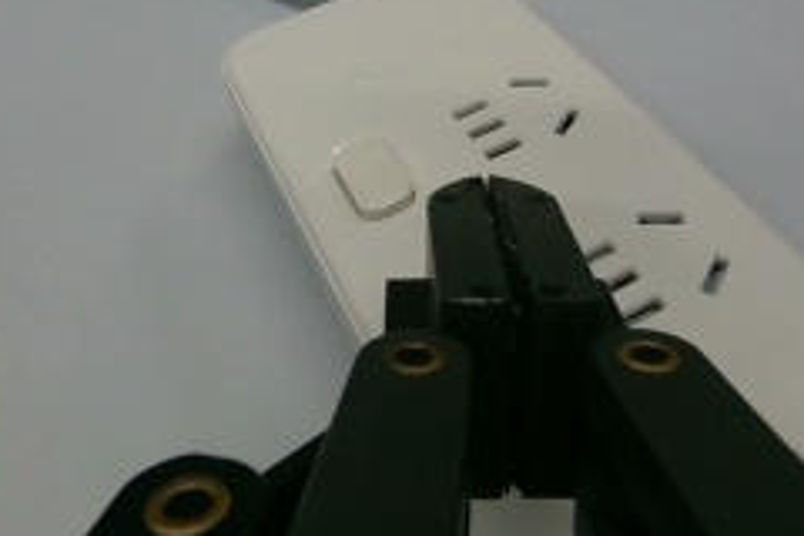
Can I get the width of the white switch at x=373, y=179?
1.2 cm
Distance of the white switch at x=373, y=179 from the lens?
13.6 cm
